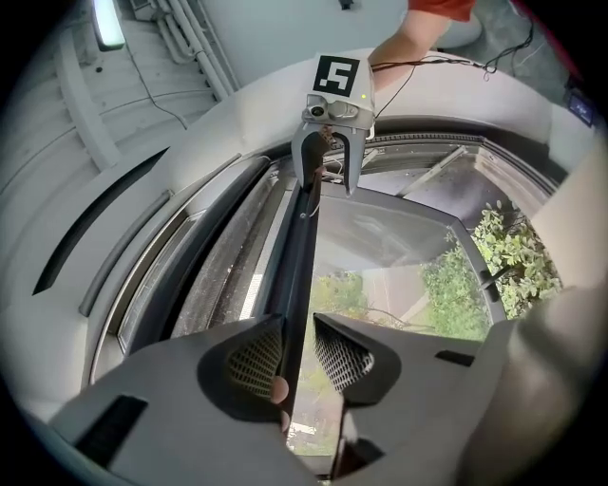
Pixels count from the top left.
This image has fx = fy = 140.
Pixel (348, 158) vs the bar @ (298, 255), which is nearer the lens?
The bar @ (298, 255).
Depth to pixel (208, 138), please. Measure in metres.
0.429 m.
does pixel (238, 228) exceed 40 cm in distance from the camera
No.
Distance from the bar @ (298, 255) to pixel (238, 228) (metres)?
0.180 m.
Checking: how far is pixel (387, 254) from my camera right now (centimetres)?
72.8 cm.
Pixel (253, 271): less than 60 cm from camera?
Yes.
